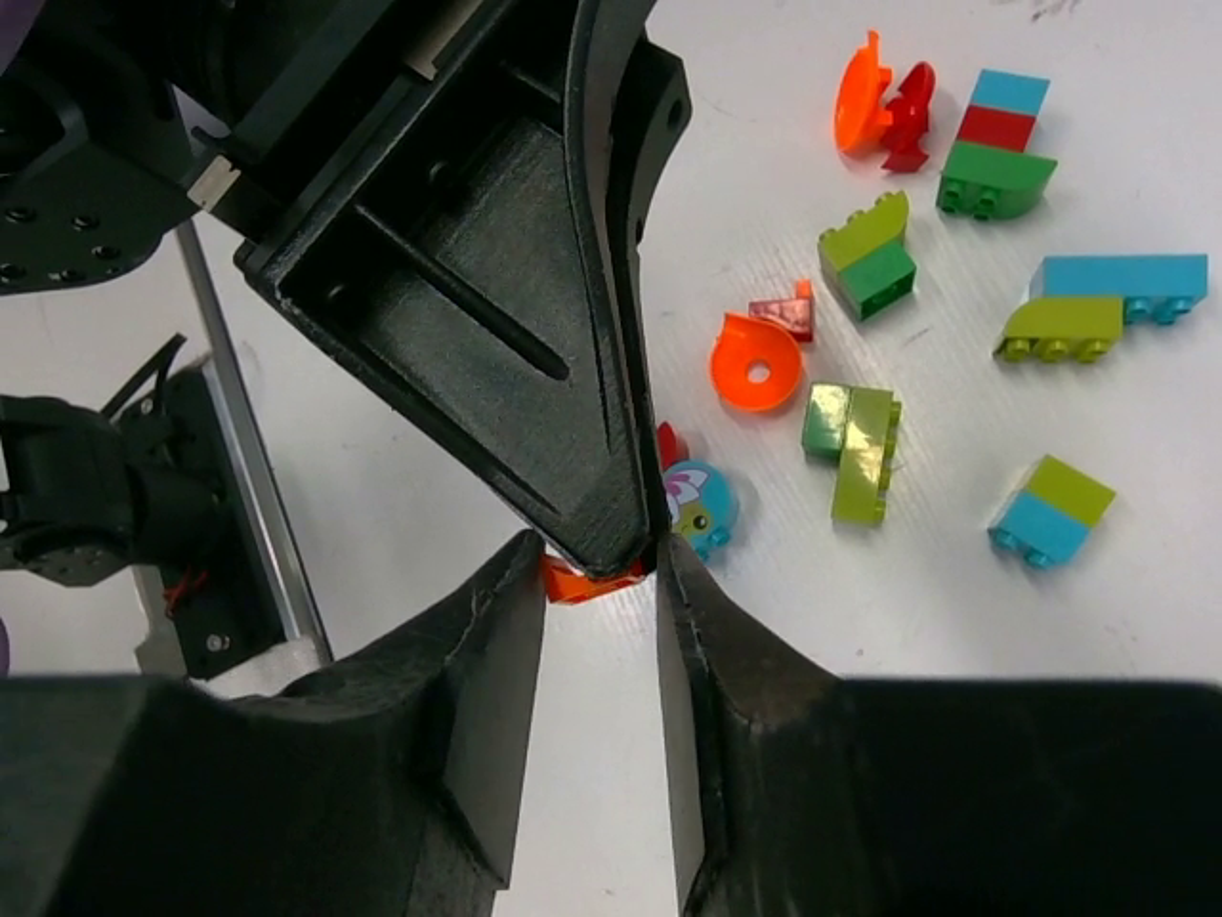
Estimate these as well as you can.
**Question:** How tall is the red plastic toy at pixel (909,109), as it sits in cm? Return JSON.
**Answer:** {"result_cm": 3.0}

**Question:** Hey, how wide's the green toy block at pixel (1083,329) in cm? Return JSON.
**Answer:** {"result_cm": 2.8}

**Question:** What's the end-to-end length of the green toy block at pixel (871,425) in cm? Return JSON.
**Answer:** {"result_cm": 6.2}

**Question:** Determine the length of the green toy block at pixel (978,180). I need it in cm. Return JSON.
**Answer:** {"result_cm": 4.7}

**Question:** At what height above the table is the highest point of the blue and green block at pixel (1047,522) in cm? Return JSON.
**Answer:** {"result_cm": 3.1}

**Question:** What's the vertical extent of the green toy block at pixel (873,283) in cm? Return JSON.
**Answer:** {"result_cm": 3.1}

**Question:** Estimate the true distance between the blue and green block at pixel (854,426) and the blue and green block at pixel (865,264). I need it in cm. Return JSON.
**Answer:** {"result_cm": 8.0}

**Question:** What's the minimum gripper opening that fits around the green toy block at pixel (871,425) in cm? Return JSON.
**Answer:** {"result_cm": 2.4}

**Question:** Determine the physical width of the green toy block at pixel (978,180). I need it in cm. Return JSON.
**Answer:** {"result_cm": 3.2}

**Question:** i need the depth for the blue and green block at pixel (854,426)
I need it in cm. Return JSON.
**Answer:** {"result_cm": 35.2}

